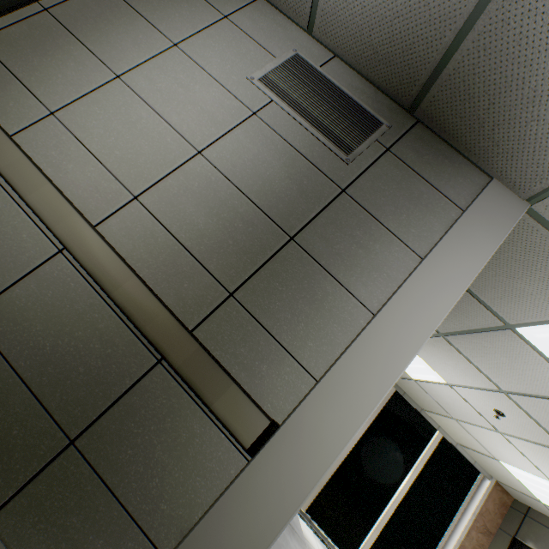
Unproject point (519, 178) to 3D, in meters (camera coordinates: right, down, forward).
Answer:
(1.58, -0.62, 1.77)

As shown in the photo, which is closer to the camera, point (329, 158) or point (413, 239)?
point (413, 239)

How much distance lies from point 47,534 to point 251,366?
3.49 feet

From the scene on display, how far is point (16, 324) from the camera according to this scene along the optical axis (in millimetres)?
1359

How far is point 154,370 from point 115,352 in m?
0.22

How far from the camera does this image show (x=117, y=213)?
1576mm

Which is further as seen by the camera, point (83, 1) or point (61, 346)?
point (83, 1)

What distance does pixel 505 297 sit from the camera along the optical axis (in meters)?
2.48

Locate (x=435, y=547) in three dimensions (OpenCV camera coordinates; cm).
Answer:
(330, 561, 563)

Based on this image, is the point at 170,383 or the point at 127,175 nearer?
the point at 170,383

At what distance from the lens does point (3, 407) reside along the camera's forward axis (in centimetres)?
125

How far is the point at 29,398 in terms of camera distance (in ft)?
4.18

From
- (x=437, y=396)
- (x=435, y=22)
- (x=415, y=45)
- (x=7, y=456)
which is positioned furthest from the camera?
(x=437, y=396)

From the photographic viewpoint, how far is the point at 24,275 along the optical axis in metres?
1.43

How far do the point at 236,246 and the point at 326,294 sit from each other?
58 cm

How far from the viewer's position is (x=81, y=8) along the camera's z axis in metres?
2.00

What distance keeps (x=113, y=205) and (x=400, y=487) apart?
747 centimetres

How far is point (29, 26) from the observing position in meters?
1.91

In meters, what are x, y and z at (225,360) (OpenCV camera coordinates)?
(-0.25, 0.44, 1.40)

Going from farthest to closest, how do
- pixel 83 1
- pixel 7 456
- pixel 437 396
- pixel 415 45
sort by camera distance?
pixel 437 396, pixel 83 1, pixel 415 45, pixel 7 456

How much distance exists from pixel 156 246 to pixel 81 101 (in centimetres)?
114

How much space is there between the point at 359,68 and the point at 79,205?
2124 mm

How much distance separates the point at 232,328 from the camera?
145cm
